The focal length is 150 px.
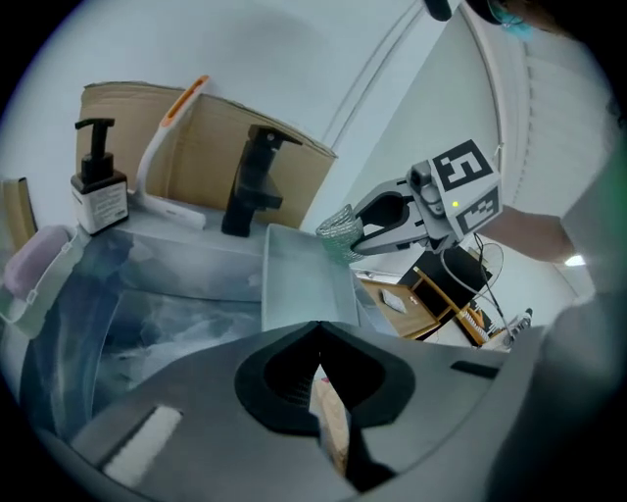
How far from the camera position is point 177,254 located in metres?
0.169

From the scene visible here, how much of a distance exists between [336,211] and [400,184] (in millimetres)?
235

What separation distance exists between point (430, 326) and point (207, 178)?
0.998 m

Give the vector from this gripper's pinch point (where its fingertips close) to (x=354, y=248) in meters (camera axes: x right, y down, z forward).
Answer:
(0.048, -0.055, 0.095)

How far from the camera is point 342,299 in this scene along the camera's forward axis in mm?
267

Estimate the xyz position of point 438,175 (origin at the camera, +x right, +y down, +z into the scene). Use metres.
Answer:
(0.131, -0.079, 0.120)

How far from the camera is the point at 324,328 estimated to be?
98mm

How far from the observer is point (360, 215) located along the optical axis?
0.698 feet

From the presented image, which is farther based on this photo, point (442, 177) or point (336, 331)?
point (442, 177)

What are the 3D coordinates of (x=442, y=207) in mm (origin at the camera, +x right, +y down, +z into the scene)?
(138, -46, 128)

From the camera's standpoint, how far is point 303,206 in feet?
1.151

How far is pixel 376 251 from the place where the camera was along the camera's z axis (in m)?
0.192

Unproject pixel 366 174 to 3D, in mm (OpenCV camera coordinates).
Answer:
(228, -331, 586)

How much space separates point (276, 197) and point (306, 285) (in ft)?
0.554

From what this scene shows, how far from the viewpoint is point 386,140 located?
50.9 cm

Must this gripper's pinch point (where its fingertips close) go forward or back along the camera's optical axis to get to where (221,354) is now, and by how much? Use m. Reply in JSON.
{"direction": "back", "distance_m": 0.057}

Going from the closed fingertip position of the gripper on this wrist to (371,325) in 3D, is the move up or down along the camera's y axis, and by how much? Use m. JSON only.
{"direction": "down", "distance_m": 0.070}

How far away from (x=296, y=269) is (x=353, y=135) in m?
0.329

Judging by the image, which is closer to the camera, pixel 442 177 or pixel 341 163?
pixel 442 177

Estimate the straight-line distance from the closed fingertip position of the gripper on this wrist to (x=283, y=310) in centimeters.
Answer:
11.7

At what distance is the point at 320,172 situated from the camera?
31.1 centimetres

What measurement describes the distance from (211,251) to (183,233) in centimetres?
5.1

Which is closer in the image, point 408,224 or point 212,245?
point 408,224

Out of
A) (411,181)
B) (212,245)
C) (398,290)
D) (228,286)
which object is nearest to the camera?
(411,181)

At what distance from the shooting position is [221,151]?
0.219 meters

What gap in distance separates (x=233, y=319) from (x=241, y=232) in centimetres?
16.3

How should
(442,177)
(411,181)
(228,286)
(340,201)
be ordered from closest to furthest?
(442,177), (411,181), (228,286), (340,201)
